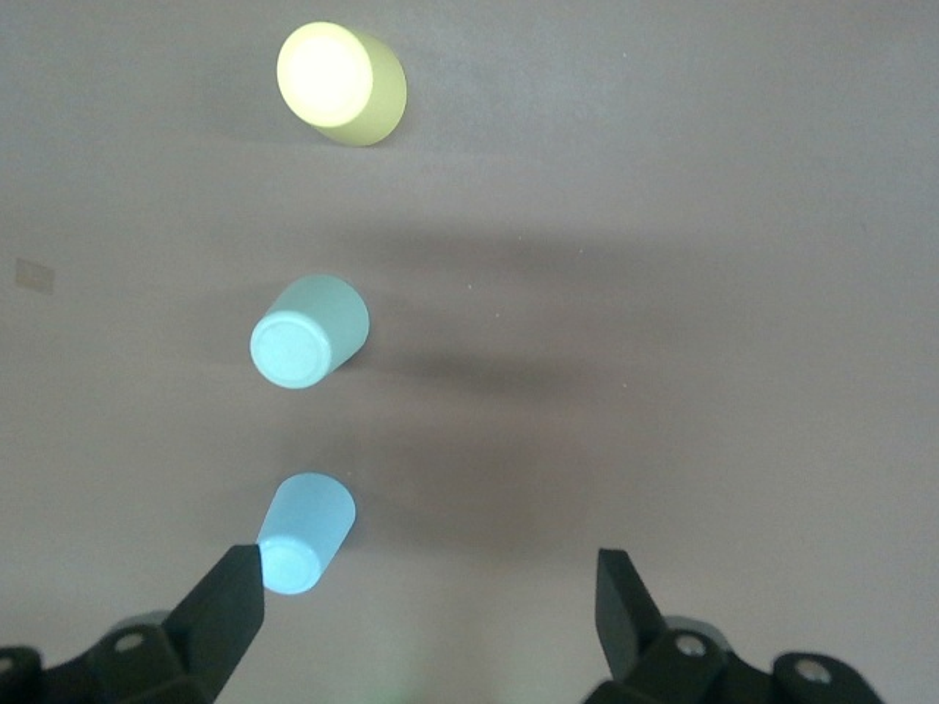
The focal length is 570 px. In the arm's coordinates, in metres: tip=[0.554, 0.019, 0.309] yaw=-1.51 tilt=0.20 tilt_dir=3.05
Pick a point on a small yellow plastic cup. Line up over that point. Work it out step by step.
Small yellow plastic cup: at (341, 79)
Where the gripper would land: (466, 310)
Gap right in the image ≈ -0.068 m
Gap up in the image ≈ 0.160 m
Image right, in the arm's axes = (cos(yaw), sin(yaw)) = (cos(-1.51), sin(-1.51)) = (0.061, -0.998)
Image up, in the arm's axes = (-sin(yaw), cos(yaw)) = (0.998, 0.061)
Move = gap right × image right + gap up × image up = -0.068 × (0.061, -0.998) + 0.160 × (0.998, 0.061) = (0.156, 0.078) m
New position = tip + move = (0.554, 0.019) + (0.156, 0.078) = (0.710, 0.097) m
Distance to move = √(0.156² + 0.078²) = 0.174 m
Already lined up (within 0.02 m)? 0.174 ≥ 0.02, so no
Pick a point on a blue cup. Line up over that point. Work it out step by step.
Blue cup: at (314, 326)
Where the gripper would land: (466, 310)
Gap right in the image ≈ -0.100 m
Gap up in the image ≈ 0.009 m (measured parallel to the ground, though from here the point appears below the landing spot)
Image right, in the arm's axes = (cos(yaw), sin(yaw)) = (cos(-1.51), sin(-1.51)) = (0.061, -0.998)
Image up, in the arm's axes = (-sin(yaw), cos(yaw)) = (0.998, 0.061)
Move = gap right × image right + gap up × image up = -0.100 × (0.061, -0.998) + 0.009 × (0.998, 0.061) = (0.003, 0.100) m
New position = tip + move = (0.554, 0.019) + (0.003, 0.100) = (0.557, 0.119) m
Distance to move = √(0.003² + 0.100²) = 0.100 m
Already lined up (within 0.02 m)? 0.100 ≥ 0.02, so no
